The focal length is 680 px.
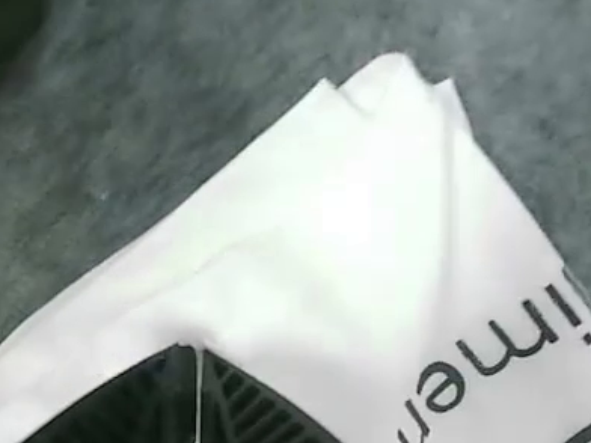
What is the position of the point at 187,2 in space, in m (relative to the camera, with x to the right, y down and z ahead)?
(-0.026, -0.052, 0.163)

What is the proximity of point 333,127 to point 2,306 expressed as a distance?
0.310 feet

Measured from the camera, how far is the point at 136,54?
162 millimetres

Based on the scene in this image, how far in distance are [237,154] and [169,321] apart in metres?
0.05

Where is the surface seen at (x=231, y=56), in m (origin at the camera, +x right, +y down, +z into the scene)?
(-0.016, -0.040, 0.166)

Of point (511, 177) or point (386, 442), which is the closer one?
point (386, 442)

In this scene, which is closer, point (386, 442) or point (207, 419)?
point (207, 419)

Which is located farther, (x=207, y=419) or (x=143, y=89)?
(x=143, y=89)

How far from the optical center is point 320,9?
0.553 feet

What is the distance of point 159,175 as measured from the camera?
0.17 metres

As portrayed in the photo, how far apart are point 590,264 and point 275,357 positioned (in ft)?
0.31

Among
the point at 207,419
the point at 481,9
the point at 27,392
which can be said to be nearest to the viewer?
the point at 207,419

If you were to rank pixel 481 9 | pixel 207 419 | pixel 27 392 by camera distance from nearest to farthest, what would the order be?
pixel 207 419, pixel 27 392, pixel 481 9

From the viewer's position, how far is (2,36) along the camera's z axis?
144mm

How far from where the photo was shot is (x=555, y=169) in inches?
7.32

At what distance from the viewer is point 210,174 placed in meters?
0.17

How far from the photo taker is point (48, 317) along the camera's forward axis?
6.24 inches

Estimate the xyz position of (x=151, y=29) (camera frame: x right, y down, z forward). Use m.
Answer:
(-0.034, -0.046, 0.162)

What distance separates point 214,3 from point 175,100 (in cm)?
2.4

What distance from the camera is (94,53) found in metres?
0.16

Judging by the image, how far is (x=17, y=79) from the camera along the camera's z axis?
0.16 meters

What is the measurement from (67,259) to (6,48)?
0.169 feet

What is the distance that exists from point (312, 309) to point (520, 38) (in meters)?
0.09
